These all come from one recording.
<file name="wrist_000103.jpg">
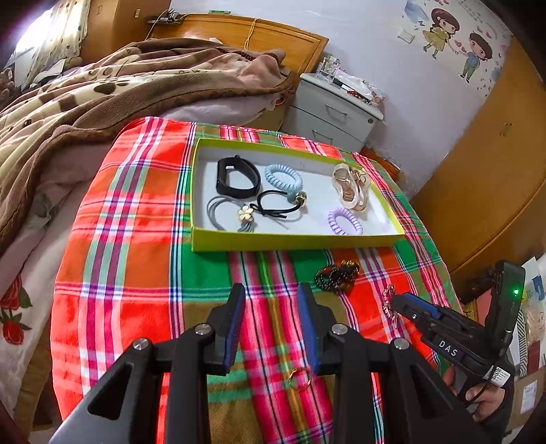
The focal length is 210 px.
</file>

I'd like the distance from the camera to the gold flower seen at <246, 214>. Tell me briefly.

Around 0.209 m.

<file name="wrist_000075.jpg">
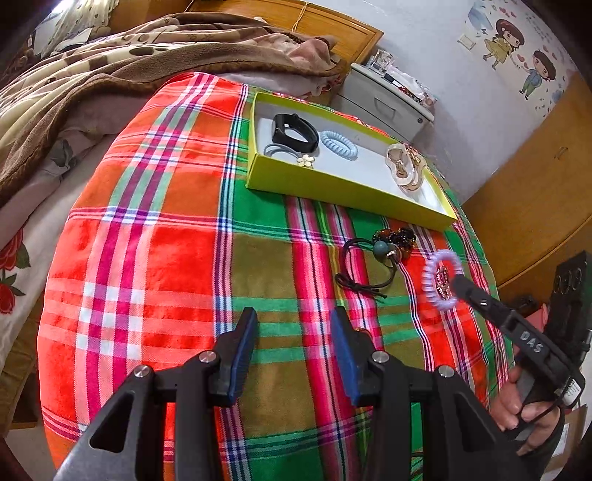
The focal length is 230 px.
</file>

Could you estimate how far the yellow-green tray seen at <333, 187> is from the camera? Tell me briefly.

Somewhere near 0.184 m.

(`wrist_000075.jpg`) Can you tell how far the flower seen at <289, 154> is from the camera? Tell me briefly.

Somewhere near 0.221 m.

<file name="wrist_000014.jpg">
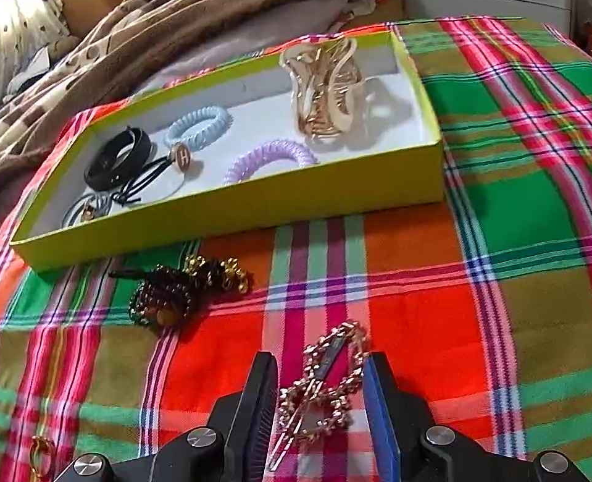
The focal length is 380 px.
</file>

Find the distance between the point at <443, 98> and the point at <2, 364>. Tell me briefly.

About 0.342 m, straight-line.

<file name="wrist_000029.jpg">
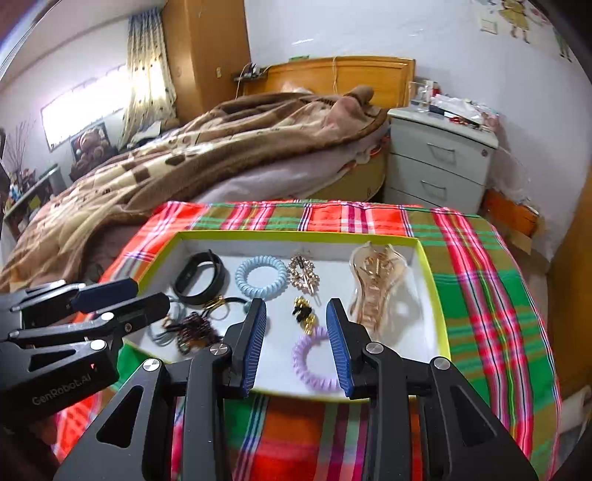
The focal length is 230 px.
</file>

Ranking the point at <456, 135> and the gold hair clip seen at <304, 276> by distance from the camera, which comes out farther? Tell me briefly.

That's the point at <456, 135>.

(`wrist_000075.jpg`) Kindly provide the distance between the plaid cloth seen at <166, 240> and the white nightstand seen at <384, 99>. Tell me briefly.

Straight line: 0.963 m.

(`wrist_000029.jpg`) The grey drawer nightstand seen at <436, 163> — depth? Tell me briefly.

Depth: 0.627 m.

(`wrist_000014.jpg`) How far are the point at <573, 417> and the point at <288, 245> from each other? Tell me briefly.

~0.141 m

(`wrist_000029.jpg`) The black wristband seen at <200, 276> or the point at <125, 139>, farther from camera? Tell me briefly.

The point at <125, 139> is the farther one.

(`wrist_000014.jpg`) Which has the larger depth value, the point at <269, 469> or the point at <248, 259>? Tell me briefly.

The point at <248, 259>, by depth.

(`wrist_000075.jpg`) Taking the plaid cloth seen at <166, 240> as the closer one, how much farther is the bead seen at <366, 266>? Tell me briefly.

Close to 0.057 m.

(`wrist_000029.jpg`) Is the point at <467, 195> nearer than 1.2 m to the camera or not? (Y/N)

Y

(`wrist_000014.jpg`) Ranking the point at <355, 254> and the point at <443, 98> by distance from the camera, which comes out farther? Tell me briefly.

That would be the point at <443, 98>.

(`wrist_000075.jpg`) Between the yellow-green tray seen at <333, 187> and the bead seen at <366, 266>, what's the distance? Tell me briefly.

~0.073 m

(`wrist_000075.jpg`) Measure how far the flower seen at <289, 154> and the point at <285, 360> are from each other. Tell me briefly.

approx 0.194 m

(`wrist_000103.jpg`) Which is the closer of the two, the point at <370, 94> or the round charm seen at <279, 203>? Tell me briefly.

The round charm seen at <279, 203> is closer.

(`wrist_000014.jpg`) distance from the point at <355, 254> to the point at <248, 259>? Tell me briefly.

Approximately 0.052 m.

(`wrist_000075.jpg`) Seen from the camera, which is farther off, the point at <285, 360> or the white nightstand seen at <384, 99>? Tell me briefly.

The more distant is the white nightstand seen at <384, 99>.

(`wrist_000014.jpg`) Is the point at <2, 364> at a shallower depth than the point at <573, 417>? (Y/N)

N

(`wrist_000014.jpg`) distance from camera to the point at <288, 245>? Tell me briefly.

It's roughly 0.179 m from the lens.

